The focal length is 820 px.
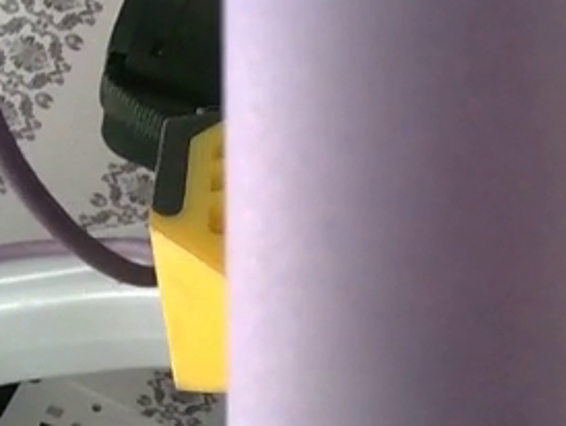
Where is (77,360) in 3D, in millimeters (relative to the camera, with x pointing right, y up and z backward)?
(-89, -65, -372)

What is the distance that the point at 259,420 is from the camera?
55 mm

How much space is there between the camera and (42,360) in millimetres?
376

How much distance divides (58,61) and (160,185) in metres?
0.581

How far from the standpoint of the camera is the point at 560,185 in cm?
5.3

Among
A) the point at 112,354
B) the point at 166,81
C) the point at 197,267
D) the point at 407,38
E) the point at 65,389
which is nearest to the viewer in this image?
the point at 407,38

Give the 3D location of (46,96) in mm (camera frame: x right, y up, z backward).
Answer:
(-197, 98, -718)

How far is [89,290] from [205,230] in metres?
0.216

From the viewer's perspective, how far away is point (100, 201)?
75.6 centimetres

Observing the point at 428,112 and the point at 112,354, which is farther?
the point at 112,354

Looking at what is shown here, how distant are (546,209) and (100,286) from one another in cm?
31.3

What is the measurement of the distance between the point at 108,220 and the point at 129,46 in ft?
1.692

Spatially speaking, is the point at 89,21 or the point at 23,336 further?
the point at 89,21

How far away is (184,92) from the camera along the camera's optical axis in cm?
26.6

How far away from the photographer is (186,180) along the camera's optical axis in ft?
0.527

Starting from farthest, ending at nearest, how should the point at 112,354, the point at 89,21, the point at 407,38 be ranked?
1. the point at 89,21
2. the point at 112,354
3. the point at 407,38

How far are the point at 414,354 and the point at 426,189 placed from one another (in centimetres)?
1.0

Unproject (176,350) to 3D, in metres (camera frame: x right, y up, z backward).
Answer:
(-0.019, -0.025, -0.151)

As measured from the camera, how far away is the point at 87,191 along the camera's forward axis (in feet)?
2.470

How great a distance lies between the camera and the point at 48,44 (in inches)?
27.52

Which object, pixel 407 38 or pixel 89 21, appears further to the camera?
pixel 89 21

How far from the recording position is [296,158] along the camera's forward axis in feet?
0.175
